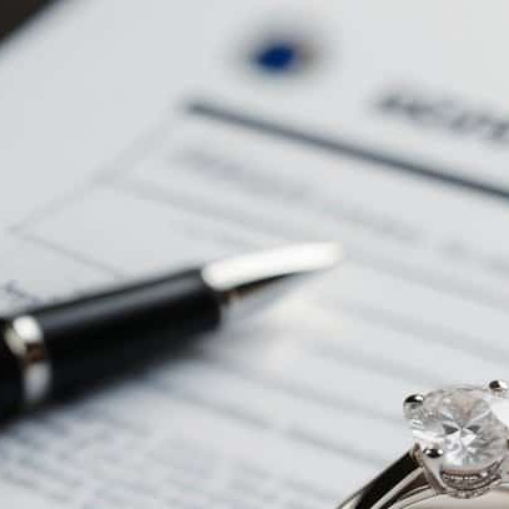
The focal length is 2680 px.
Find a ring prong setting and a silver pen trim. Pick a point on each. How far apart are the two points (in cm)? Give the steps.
Ring prong setting: pixel (465, 437), depth ~ 17.2 cm
Silver pen trim: pixel (263, 273), depth ~ 20.1 cm
Offset in the image plane ~ 1.9 cm
Depth offset = 20.1 - 17.2 = 2.9 cm
Distance = sqrt(offset in the image plane**2 + depth offset**2) = sqrt(1.9**2 + 2.9**2) = 3.5 cm
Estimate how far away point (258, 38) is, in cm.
23.2
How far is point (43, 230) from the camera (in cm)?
21.1
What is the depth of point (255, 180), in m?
0.218
